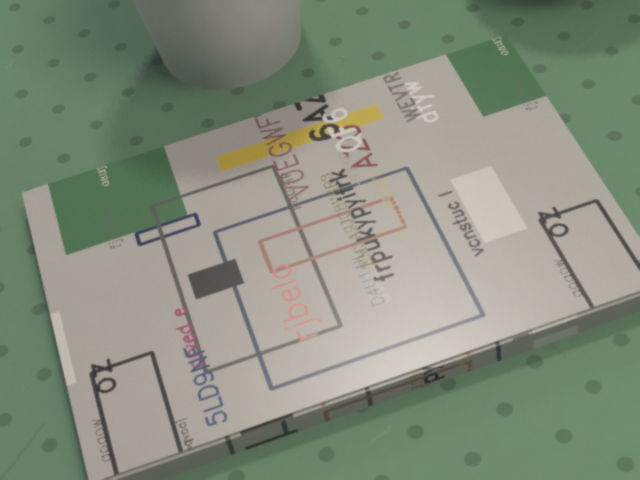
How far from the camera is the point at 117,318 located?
1.397 feet

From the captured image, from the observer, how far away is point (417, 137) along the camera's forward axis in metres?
0.46

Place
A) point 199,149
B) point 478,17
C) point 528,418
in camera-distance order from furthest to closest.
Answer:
point 478,17
point 199,149
point 528,418

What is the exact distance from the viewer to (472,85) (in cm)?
47.2

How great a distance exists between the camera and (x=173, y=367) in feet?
1.35

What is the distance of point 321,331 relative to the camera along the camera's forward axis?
41.1cm

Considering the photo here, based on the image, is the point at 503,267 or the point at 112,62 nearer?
the point at 503,267

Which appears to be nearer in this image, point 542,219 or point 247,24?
point 542,219

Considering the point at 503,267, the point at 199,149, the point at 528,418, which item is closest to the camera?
the point at 528,418

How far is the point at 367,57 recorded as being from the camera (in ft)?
1.65

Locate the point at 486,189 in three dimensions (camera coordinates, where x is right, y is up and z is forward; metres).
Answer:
(0.056, 0.017, 0.440)

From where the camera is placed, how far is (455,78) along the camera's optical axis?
1.562 ft

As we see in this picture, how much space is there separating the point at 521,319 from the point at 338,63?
0.480 feet

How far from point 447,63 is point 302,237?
0.09 m

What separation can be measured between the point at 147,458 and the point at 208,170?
0.380ft

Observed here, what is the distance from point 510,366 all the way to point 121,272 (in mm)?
132

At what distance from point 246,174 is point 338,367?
9.0 centimetres

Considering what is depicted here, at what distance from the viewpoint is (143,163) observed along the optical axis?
470 mm

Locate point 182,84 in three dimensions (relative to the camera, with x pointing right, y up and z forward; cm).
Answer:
(-5.3, 6.0, 50.8)

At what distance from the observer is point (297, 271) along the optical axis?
428 millimetres

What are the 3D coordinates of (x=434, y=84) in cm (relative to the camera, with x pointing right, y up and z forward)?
(4.1, 5.6, 47.5)

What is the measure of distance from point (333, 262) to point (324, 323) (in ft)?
0.08
